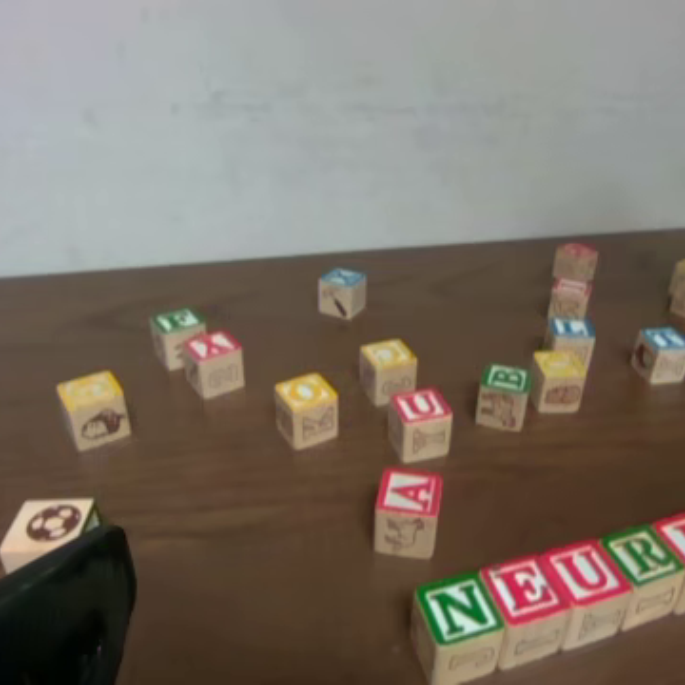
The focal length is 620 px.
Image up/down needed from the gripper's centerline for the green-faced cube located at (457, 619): down
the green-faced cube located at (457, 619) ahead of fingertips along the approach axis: 101 mm
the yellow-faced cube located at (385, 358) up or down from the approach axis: down
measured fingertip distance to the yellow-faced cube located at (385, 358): 314 mm
